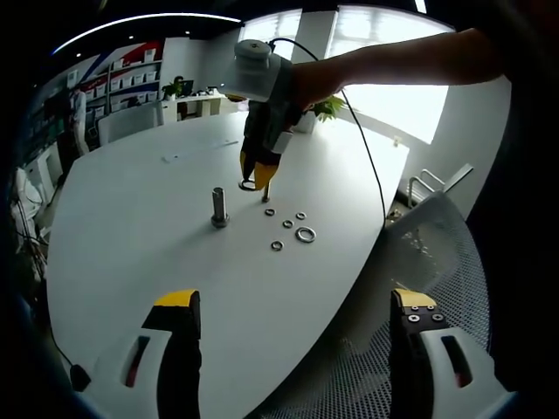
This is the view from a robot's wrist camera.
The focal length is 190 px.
- more distant: the loose washers at pixel x=306, y=234 or pixel x=384, y=80: loose washers at pixel x=306, y=234
- straight-line distance pixel x=272, y=336 to the loose washers at pixel x=306, y=234 (centimeters): 18.3
- the large bolt at pixel x=217, y=207 distance to camera (centimeters): 27.6
